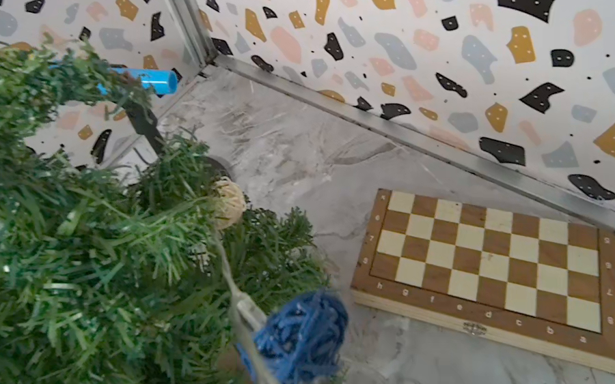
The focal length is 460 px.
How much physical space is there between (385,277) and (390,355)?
0.069 meters

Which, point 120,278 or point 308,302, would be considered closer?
point 308,302

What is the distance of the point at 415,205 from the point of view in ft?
1.678

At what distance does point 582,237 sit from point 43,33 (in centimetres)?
69.4

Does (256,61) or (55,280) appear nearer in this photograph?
(55,280)

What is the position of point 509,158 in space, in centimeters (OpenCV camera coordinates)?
(25.0, -4.1, 56.6)

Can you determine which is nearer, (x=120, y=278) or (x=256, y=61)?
(x=120, y=278)

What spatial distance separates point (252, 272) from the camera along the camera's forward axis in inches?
11.99

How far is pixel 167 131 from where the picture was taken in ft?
2.298

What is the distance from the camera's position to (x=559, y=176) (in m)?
0.539

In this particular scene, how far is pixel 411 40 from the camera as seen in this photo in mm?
529

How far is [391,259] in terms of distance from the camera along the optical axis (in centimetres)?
48.1

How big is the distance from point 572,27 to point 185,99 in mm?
548

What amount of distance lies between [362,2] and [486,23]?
0.148 m

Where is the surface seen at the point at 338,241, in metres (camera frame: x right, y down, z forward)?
(0.036, 0.051, 0.540)

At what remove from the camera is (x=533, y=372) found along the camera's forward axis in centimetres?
42.9

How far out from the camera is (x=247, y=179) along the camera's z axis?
617 millimetres
